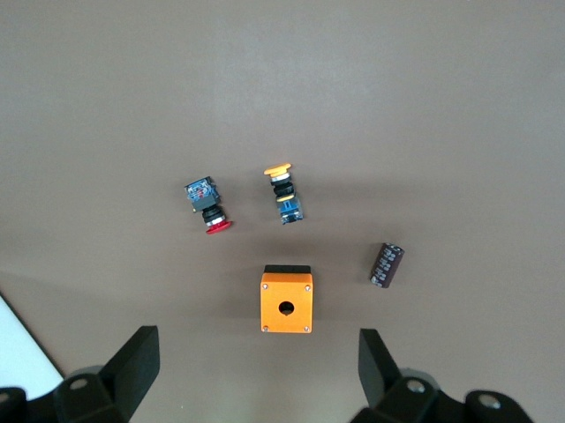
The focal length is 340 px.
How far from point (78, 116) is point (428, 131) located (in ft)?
1.624

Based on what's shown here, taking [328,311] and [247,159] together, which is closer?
[247,159]

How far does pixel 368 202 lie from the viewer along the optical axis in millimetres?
502

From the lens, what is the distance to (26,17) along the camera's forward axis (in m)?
0.451

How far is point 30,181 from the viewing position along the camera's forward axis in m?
0.507

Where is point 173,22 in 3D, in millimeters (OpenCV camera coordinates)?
(-147, -252, 447)

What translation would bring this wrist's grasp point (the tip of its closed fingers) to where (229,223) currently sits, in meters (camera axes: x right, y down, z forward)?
(-0.069, -0.045, 0.328)

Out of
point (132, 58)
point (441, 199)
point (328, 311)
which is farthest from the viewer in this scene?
point (328, 311)

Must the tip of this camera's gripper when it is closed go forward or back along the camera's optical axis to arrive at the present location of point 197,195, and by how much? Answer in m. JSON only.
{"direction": "forward", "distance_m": 0.315}

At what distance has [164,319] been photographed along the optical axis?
0.561m

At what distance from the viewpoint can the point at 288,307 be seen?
0.503m

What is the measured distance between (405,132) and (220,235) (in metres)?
0.308

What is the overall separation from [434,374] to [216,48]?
0.616 meters

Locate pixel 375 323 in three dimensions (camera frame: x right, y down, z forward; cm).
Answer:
(14.8, 18.1, 55.3)

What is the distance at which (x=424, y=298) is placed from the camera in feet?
1.769

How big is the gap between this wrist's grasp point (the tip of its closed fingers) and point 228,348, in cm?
45.1

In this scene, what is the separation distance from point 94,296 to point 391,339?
0.491 metres

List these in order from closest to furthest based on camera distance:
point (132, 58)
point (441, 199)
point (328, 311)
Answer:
point (132, 58), point (441, 199), point (328, 311)

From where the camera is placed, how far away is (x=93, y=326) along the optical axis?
569mm

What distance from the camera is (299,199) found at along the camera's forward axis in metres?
0.504

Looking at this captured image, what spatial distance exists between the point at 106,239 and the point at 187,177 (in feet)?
0.545

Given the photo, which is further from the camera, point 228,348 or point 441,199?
point 228,348

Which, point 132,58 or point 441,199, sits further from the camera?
point 441,199

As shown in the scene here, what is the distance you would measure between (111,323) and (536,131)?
28.02 inches

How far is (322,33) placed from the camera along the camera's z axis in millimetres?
446

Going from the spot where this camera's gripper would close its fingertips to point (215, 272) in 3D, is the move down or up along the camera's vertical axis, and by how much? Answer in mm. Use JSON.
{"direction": "down", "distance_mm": 35}

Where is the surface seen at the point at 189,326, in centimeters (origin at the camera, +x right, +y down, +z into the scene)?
(-15.8, 18.9, 56.4)
